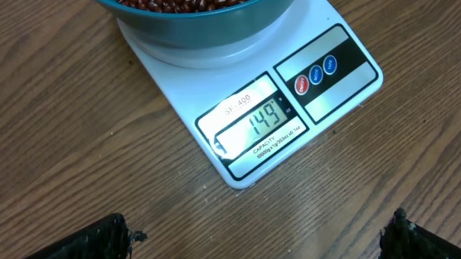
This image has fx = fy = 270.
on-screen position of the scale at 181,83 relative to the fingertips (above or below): above
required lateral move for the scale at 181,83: left
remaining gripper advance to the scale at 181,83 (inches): 5.1
